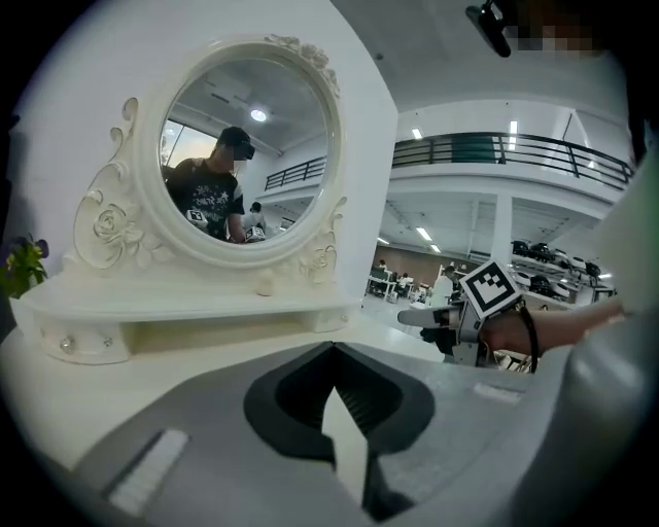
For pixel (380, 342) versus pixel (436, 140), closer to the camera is pixel (380, 342).
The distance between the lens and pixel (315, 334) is 0.40 m.
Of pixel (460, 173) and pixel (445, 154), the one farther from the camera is pixel (445, 154).
